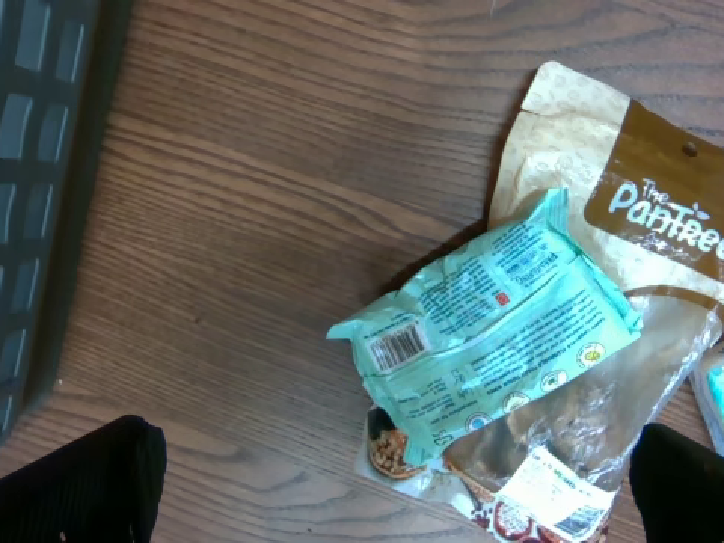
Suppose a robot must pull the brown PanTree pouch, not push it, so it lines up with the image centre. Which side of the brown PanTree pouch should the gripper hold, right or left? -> left
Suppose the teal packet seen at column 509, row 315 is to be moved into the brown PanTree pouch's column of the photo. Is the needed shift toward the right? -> yes
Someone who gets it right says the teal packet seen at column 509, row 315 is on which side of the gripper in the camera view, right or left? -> right
